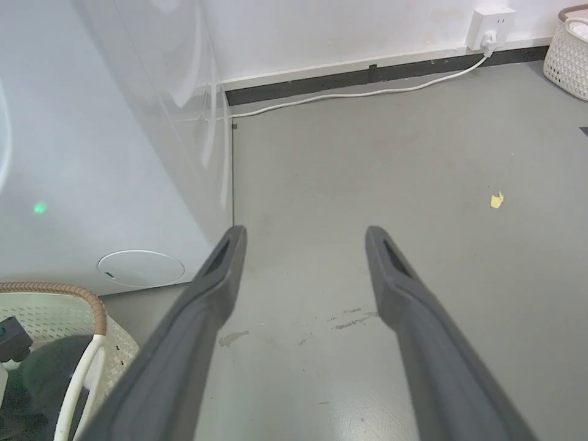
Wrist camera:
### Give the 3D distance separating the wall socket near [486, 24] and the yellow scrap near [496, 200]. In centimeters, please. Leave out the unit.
47.8

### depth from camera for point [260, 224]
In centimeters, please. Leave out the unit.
58.0

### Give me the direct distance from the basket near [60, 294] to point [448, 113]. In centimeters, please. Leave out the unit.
83.3

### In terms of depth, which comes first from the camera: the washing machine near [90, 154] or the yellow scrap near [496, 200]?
washing machine

